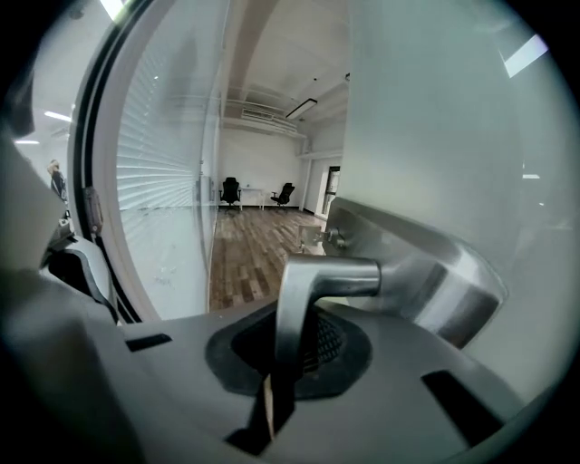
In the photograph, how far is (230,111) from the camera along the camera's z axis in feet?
9.891

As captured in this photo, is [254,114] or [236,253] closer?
[236,253]

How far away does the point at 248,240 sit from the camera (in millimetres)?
2362

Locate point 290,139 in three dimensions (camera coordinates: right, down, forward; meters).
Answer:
(-0.046, -3.333, 4.501)

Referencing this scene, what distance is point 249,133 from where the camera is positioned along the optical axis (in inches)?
153.42

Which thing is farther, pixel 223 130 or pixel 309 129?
pixel 309 129

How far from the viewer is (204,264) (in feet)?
4.026

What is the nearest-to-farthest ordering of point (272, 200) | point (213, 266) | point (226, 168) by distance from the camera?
point (213, 266) < point (226, 168) < point (272, 200)

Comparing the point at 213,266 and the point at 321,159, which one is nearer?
the point at 213,266

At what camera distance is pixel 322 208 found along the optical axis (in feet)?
15.434

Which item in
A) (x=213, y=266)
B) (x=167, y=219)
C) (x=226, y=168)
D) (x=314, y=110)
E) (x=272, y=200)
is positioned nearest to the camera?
(x=167, y=219)

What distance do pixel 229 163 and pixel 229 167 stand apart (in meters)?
0.117

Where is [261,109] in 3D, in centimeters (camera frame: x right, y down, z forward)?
(-90.0, -359.5, 325.7)

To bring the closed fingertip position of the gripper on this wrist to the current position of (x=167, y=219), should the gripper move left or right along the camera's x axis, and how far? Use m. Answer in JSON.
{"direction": "left", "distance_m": 0.504}

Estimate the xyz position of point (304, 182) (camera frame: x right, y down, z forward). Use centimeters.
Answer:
(46.9, -179.4, 503.5)

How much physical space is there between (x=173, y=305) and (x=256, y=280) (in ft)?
3.576

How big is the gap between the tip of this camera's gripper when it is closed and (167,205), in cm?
62.7

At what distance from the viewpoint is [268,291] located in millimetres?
1337

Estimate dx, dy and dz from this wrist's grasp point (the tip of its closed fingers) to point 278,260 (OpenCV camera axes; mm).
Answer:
(-177, 383, 1801)

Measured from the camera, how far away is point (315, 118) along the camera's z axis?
3498 millimetres

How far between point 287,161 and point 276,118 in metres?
1.550

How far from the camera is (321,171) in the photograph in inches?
168.63

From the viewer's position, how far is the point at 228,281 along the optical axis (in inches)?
54.48

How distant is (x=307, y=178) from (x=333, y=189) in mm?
1154

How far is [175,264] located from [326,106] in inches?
168.83

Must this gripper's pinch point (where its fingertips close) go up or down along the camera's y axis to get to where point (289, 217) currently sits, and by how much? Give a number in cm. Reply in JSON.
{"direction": "up", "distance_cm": 44.6}

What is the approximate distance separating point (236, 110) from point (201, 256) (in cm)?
425.4
